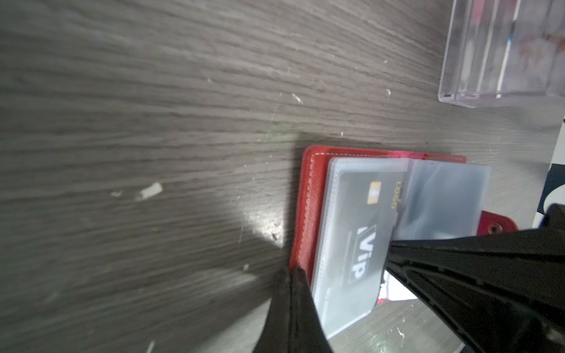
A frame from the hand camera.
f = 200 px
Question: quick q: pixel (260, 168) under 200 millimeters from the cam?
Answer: Yes.

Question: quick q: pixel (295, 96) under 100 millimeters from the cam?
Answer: Yes.

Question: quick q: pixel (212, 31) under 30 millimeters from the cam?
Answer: No.

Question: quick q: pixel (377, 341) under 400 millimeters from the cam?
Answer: Yes.

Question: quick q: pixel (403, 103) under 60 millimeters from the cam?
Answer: No.

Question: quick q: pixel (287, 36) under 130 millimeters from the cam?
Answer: Yes.

